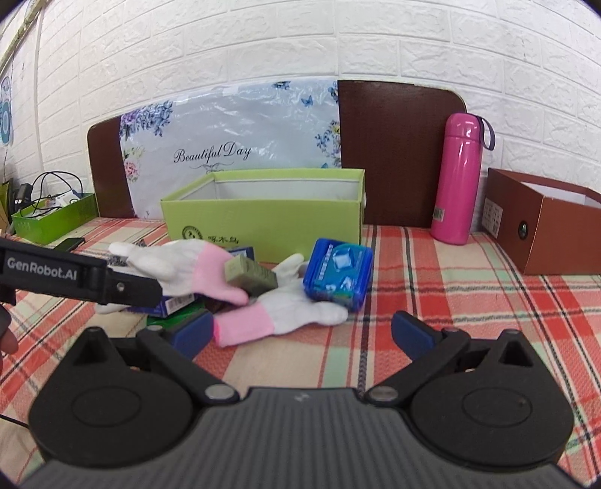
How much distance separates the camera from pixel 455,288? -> about 29.5 centimetres
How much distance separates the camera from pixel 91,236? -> about 50.5 centimetres
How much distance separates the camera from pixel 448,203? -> about 37.2 centimetres
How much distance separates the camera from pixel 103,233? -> about 51.7 centimetres
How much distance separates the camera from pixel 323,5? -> about 35.4 centimetres
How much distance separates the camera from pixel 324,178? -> about 45.8 centimetres
